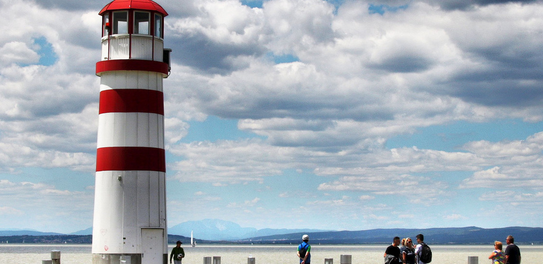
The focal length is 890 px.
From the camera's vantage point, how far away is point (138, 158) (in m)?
25.5

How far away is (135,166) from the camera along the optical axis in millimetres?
25443

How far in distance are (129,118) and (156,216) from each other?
297 cm

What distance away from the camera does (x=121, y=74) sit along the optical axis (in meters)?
25.5

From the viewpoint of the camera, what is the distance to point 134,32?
84.7ft

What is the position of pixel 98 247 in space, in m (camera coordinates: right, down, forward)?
(-5.14, 3.45, 26.34)

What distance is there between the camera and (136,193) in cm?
2560

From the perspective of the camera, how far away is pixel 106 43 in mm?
26044

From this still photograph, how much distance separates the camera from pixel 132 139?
83.4 ft

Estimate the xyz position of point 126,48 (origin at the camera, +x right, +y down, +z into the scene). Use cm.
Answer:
(-416, -239, 2569)

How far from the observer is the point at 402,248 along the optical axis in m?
24.6

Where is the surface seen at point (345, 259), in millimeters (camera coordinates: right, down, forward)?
(2263, 3935, 27461)

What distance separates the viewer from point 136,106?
25.4 m
